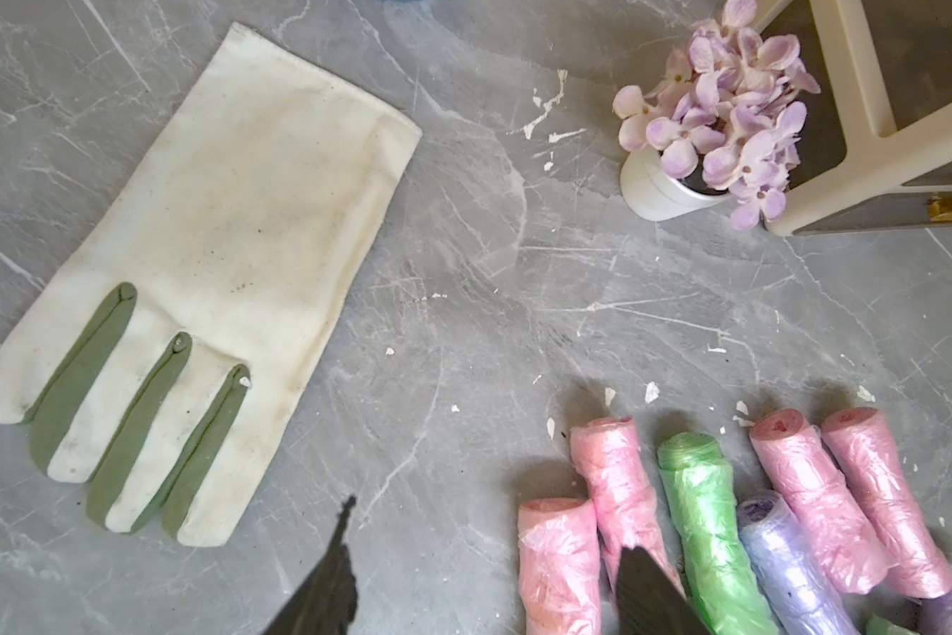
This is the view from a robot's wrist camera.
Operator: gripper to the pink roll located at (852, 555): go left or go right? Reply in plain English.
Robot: Right, that's it.
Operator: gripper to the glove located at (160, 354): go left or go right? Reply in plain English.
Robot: Left, that's it.
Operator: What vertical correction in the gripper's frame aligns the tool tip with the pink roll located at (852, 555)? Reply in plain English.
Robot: Move 161mm down.
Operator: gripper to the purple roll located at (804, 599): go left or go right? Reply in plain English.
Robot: Right, that's it.
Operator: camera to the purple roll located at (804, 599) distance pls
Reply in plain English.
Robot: Close to 271mm.
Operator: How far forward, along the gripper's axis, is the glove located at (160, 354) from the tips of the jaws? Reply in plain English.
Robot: Roughly 148mm ahead of the tips.
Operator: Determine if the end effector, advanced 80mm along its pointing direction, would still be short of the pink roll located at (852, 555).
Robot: Yes
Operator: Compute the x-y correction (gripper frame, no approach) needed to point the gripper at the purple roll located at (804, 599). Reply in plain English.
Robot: Move the gripper 185mm right and 174mm down.
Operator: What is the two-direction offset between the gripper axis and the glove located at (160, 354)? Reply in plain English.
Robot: It's 165mm left and 45mm down.
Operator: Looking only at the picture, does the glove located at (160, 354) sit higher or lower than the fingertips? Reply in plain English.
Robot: In the picture, the glove located at (160, 354) appears higher than the fingertips.
